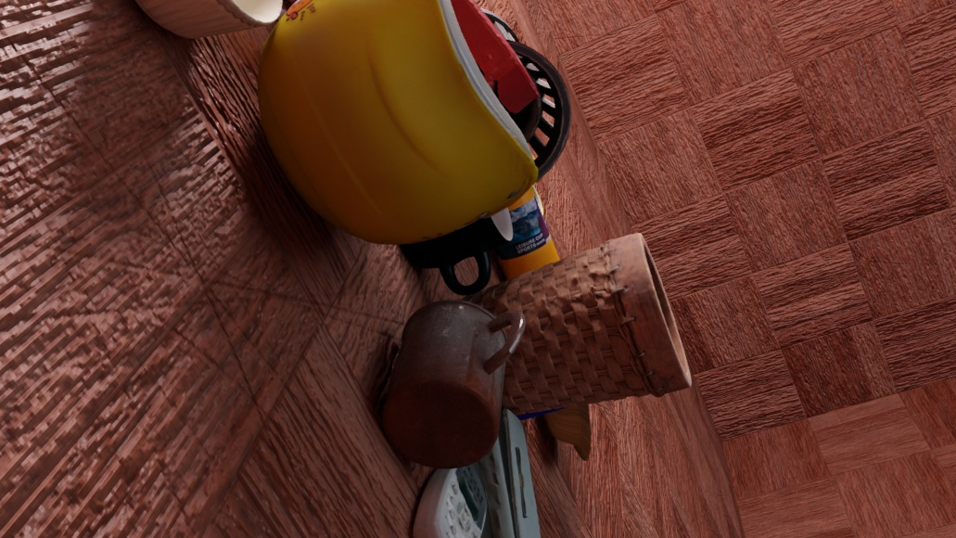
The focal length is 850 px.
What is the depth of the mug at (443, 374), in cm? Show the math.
Edge pixels: (468, 301), (426, 467)
True size ≈ 13.3 cm
Size in the image = sqrt((468 - 426)^2 + (467 - 301)^2) = 171 px
Distance = focal length * true size / size in the image = 850 * 13.3 / 171 = 66.1 cm
